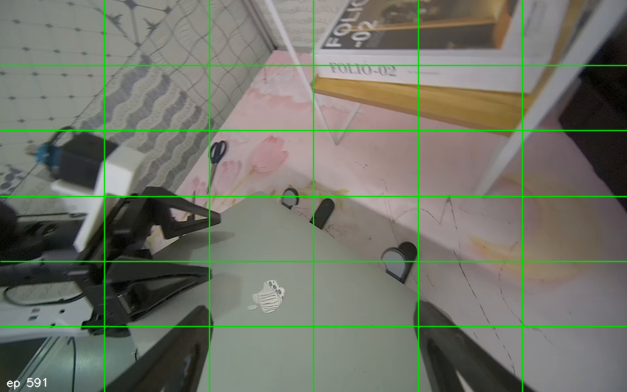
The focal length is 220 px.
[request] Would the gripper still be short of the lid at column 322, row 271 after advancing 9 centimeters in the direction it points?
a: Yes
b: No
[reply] a
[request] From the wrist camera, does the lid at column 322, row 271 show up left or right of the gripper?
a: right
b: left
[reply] a
